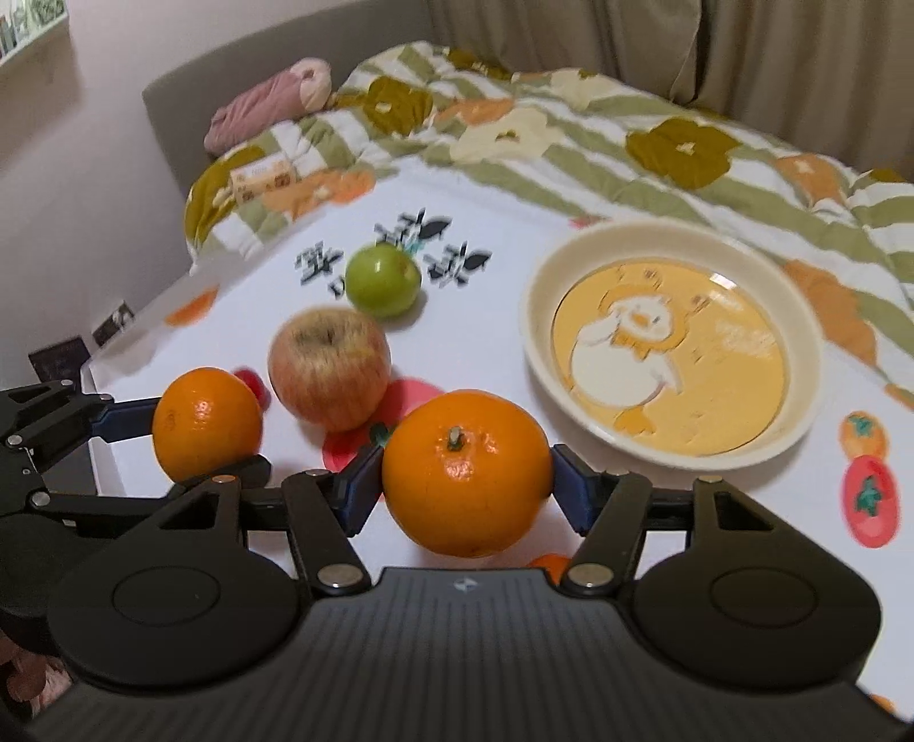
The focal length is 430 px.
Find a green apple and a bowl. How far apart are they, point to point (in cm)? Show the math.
Green apple: pixel (382, 277), depth ≈ 27.7 cm
Bowl: pixel (664, 336), depth ≈ 25.1 cm
Gap across the image ≈ 18.6 cm
Depth gap = 27.7 − 25.1 = 2.6 cm
Distance = √(gap across the image² + depth gap²) = √(18.6² + 2.6²) = 18.8 cm
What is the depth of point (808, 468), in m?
0.18
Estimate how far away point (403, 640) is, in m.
0.04
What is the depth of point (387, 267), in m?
0.28
